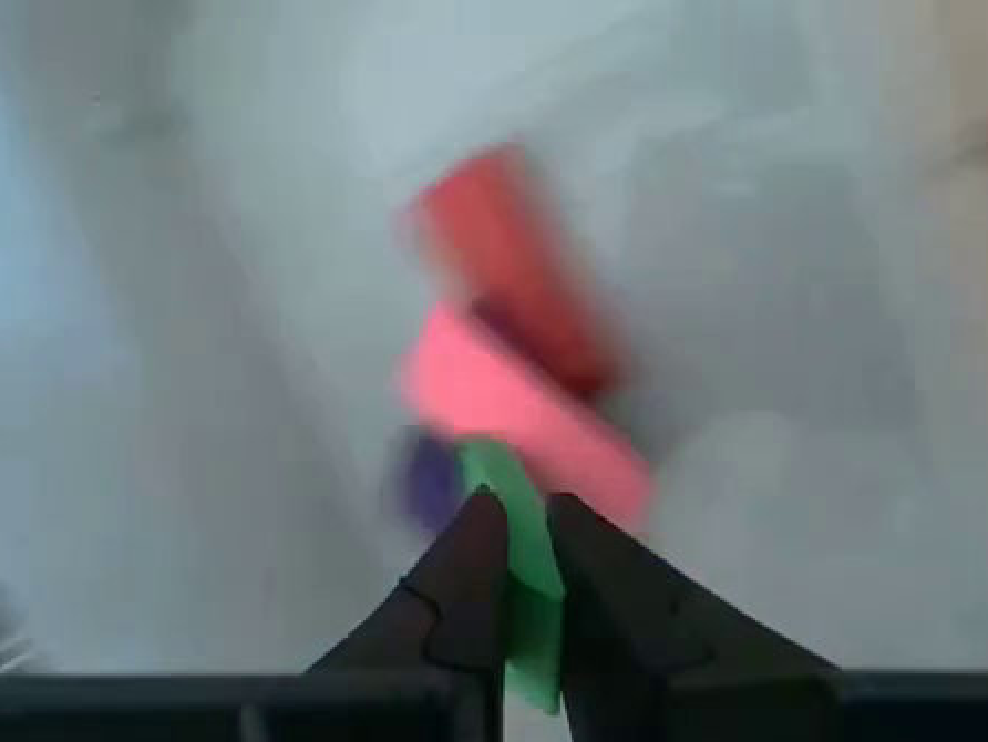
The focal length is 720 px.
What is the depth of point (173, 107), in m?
0.156
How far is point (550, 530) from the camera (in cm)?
9.4
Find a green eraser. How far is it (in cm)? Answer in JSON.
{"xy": [490, 461], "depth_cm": 11.4}
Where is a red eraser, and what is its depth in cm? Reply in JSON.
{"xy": [486, 224], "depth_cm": 13.2}
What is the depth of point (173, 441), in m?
0.145
